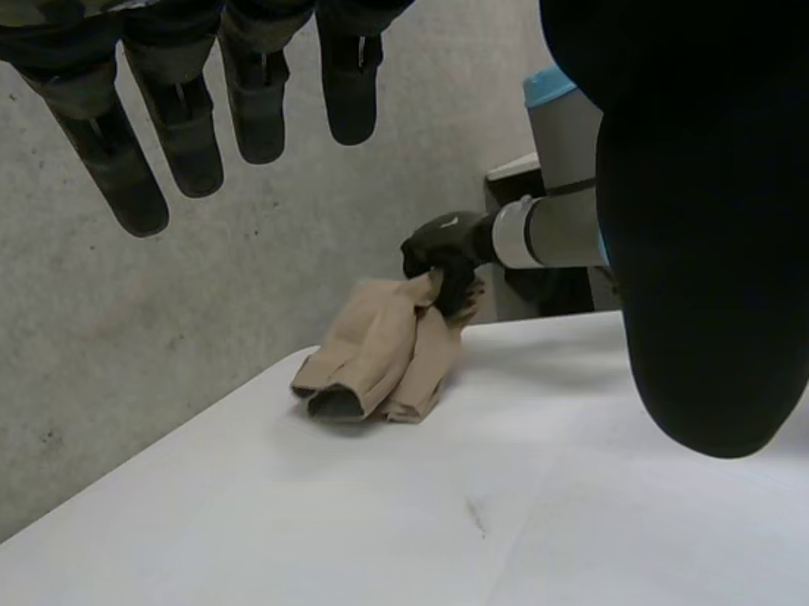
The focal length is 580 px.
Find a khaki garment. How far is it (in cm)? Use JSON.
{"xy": [389, 352], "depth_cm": 58.1}
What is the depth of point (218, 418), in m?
0.783
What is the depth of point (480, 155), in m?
1.712
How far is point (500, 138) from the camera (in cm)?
185.2
